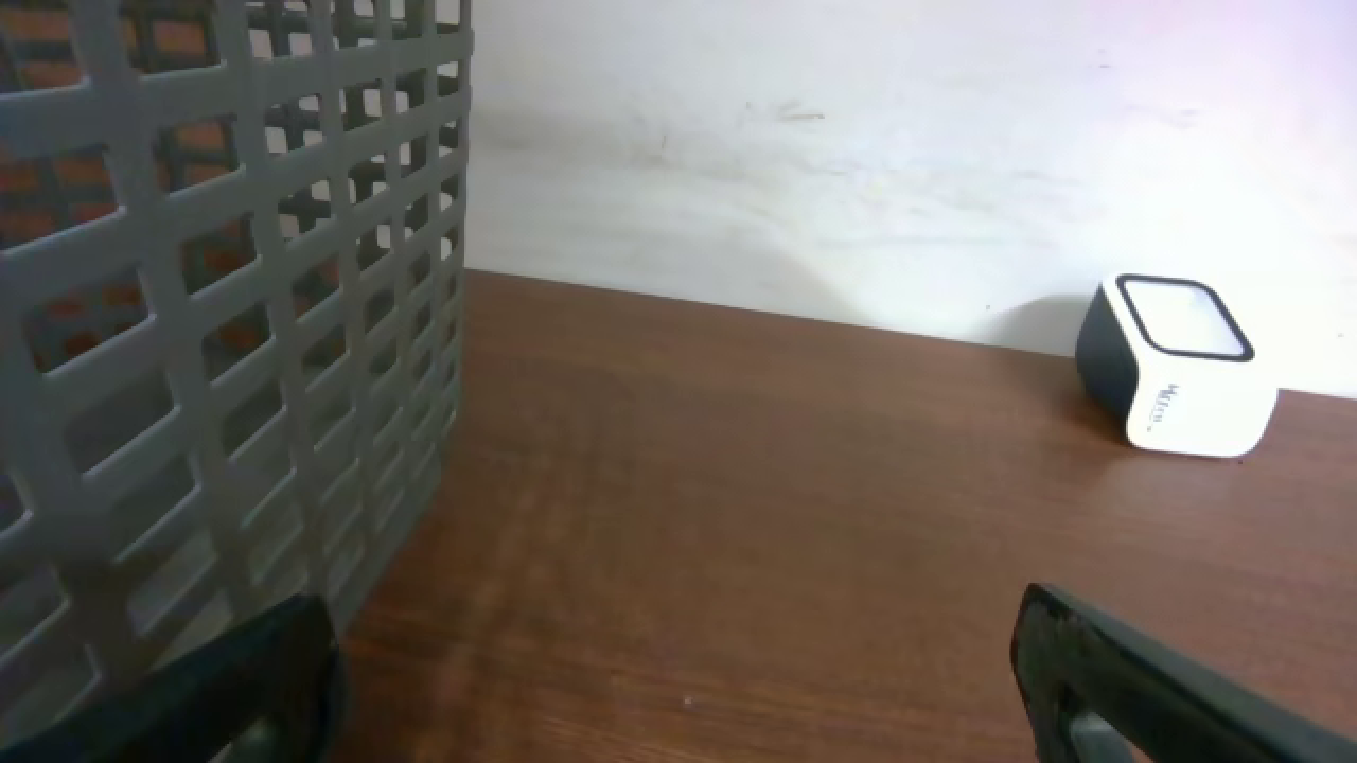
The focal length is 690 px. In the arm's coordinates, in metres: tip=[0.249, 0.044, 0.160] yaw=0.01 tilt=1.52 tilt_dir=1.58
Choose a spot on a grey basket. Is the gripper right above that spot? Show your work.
Grey basket: at (234, 134)
Going straight down, the gripper lands: below the picture
Error right in the picture: about -0.104 m
Error up in the picture: about 0.092 m
Picture right, in the arm's axes = (cos(yaw), sin(yaw)) = (cos(0.01), sin(0.01)) = (1.000, 0.010)
Picture up, in the arm's axes = (-sin(yaw), cos(yaw)) = (-0.010, 1.000)
Move = error right * picture right + error up * picture up = -0.104 * (1.000, 0.010) + 0.092 * (-0.010, 1.000) = (-0.105, 0.091) m
Goal = tip + move = (0.249, 0.044) + (-0.105, 0.091) = (0.144, 0.135) m
Length of the move = sqrt((-0.105)^2 + 0.091^2) = 0.139 m
Lined up (within 0.02 m)? 0.139 >= 0.02, so no
